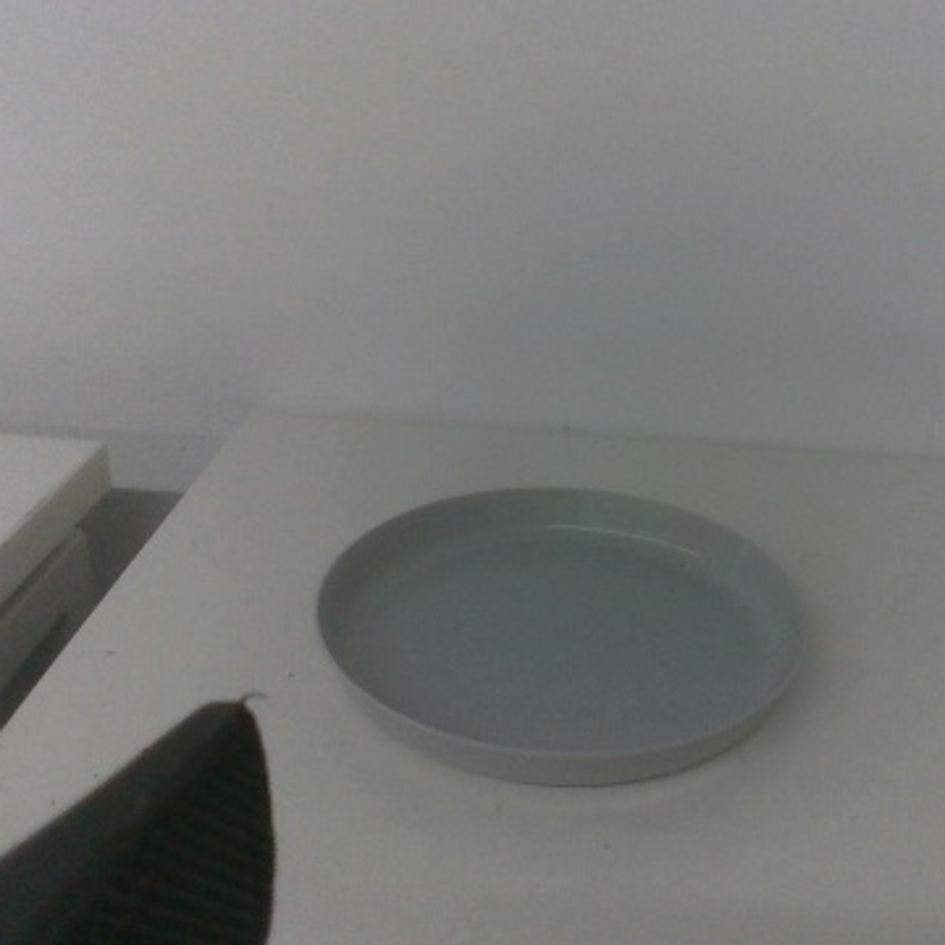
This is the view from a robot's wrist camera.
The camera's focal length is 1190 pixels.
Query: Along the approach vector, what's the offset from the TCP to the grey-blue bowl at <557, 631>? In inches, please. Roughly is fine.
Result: 12
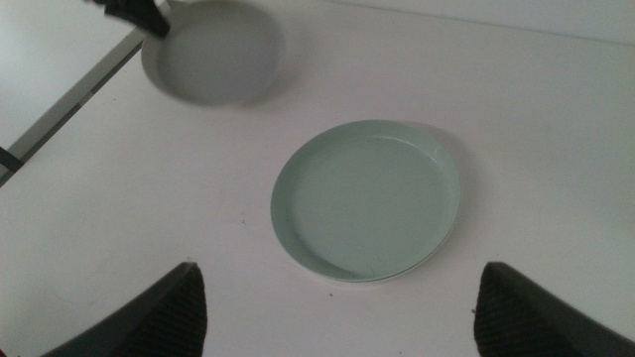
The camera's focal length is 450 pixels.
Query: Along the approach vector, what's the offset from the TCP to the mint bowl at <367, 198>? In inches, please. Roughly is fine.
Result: 12
